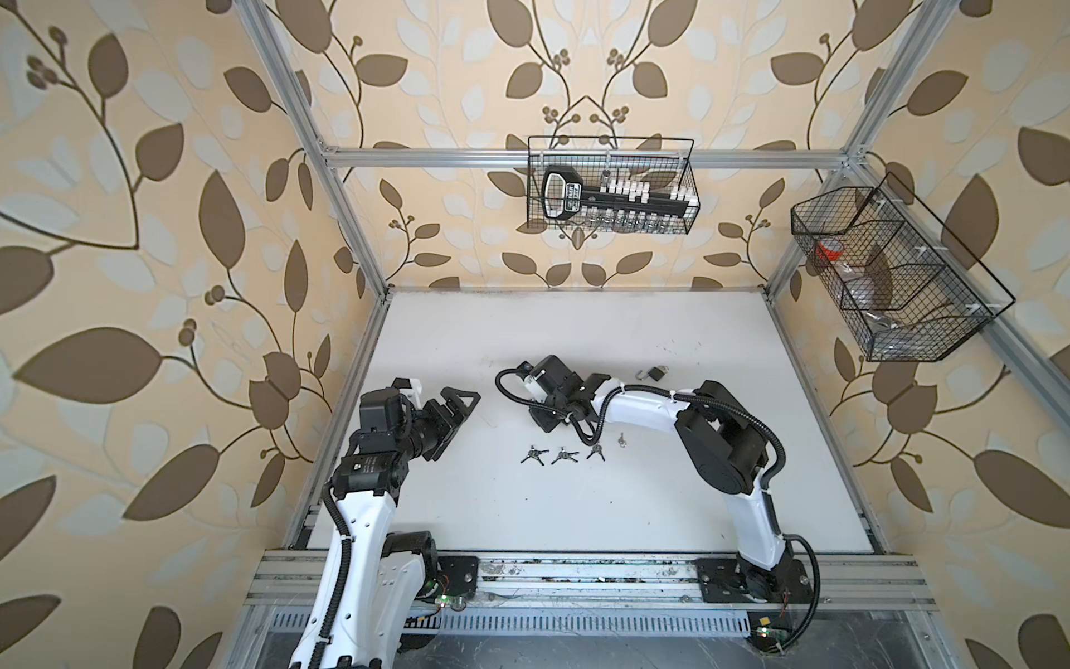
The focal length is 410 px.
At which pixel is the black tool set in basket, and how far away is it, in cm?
(565, 195), 85.8 cm
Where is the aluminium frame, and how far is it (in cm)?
(332, 161), 93.7 cm
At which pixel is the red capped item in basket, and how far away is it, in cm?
(828, 248), 89.1 cm
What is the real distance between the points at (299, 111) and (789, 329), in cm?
134.1
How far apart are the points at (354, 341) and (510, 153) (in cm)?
67.5
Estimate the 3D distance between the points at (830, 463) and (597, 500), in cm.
52.7
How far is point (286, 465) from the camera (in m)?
0.847
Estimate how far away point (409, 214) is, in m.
1.074
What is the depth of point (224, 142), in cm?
68.8
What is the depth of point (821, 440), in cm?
93.2
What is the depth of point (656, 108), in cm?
86.9
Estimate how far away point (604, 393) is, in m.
0.674
